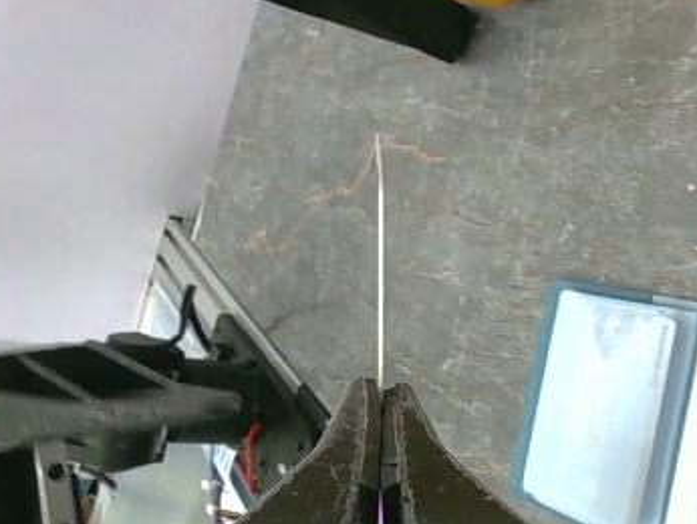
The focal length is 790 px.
Judging by eye, the spot at pixel (460, 522) is 0.081 m from the camera.
Relative to the camera, the spot at pixel (15, 279) sits at a depth of 0.815 m.
Straight-line distance, the spot at pixel (15, 279) to the spot at pixel (460, 522): 0.812 m.
The spot at pixel (468, 522) lies at roughly 0.081 m from the camera.
